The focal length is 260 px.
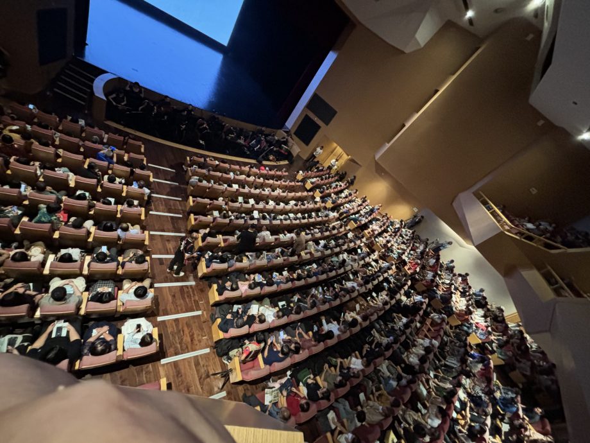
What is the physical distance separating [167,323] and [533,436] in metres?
7.04

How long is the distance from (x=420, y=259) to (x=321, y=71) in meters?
8.16

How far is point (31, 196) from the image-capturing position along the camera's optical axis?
3375 millimetres

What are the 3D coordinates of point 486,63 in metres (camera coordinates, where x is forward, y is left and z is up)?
(7.34, -5.49, 4.53)

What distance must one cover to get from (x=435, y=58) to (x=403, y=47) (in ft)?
3.76

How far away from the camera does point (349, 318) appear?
5293mm

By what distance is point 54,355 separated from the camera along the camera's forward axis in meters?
2.38

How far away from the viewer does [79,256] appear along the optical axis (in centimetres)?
331

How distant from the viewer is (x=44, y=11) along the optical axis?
513cm

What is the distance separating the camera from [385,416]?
382 cm

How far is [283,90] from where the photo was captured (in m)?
11.8

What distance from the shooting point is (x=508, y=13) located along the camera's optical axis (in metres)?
6.55

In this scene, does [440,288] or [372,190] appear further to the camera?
[372,190]

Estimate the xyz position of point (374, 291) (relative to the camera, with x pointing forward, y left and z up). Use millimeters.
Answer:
(6898, -2134, -1875)

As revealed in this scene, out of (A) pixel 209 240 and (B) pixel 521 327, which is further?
(B) pixel 521 327

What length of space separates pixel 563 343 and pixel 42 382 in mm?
7409

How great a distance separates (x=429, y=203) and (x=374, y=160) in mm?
2712

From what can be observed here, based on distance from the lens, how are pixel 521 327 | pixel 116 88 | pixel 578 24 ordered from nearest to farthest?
pixel 578 24 → pixel 116 88 → pixel 521 327

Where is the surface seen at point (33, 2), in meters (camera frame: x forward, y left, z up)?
(4.80, 4.91, 4.09)

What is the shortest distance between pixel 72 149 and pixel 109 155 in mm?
549

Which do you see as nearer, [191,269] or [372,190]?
[191,269]

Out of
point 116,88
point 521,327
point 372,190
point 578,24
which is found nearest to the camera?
point 578,24

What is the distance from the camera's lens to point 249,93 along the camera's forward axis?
12.0m
